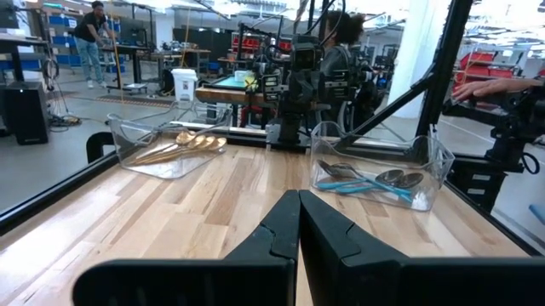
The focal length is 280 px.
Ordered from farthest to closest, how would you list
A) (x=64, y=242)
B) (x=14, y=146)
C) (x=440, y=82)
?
(x=14, y=146)
(x=440, y=82)
(x=64, y=242)

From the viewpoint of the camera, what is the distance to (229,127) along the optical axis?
0.840 meters

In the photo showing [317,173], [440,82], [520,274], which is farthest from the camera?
[440,82]

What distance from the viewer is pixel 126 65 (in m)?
5.079

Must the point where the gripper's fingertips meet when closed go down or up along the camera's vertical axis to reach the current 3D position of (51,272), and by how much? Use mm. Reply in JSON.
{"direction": "down", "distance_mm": 112}

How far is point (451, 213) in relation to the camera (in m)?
0.506

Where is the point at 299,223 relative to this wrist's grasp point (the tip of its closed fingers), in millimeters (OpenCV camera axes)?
(-3, 1, -29)

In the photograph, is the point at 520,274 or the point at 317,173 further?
the point at 317,173

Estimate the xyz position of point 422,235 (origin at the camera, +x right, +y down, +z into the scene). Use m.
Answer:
(0.235, 0.127, 0.434)

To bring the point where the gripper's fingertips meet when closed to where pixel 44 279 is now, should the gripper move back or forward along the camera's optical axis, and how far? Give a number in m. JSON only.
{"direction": "forward", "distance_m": 0.185}

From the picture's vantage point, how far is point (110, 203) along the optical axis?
44.0cm

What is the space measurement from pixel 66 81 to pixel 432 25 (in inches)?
253.45

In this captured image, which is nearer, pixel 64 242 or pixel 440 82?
pixel 64 242

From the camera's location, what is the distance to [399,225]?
45.4 centimetres

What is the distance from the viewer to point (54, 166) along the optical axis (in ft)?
7.864

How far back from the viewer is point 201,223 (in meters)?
0.418

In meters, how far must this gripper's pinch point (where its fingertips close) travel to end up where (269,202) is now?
0.387

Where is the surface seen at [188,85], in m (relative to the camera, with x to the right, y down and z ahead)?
(-1.490, -1.216, 4.788)

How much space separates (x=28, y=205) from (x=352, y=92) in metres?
0.613

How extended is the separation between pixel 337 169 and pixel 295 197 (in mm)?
554

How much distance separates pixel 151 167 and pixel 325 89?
1.332ft

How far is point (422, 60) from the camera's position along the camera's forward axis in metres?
4.356

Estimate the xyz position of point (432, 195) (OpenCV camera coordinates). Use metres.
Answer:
(0.317, 0.082, 0.549)

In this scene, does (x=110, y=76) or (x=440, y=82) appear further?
(x=110, y=76)

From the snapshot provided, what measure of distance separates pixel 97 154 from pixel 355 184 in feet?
1.897

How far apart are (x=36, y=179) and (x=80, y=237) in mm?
2413

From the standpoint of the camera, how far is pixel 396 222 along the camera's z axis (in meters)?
0.462
